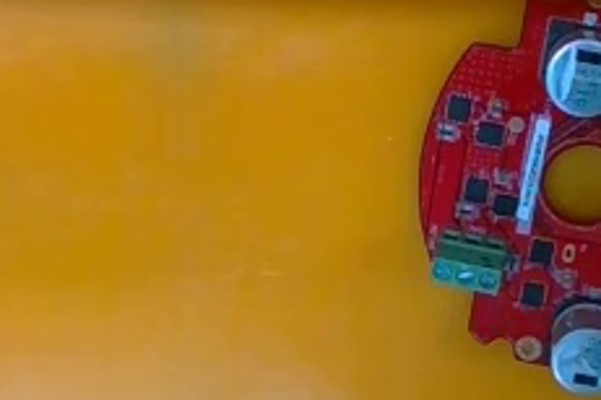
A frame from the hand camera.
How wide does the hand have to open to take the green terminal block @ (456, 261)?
0.015 meters
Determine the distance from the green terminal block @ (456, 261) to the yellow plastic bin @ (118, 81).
0.085 meters
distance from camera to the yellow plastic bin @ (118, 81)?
0.227 meters
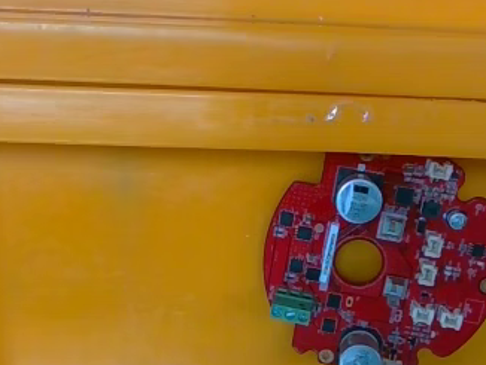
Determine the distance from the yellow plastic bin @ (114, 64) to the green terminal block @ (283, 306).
0.112 meters
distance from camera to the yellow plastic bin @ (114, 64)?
0.150 meters
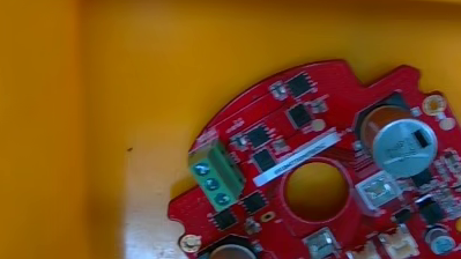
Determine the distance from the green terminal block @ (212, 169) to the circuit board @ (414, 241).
0.067 meters
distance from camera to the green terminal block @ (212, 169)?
0.121 meters
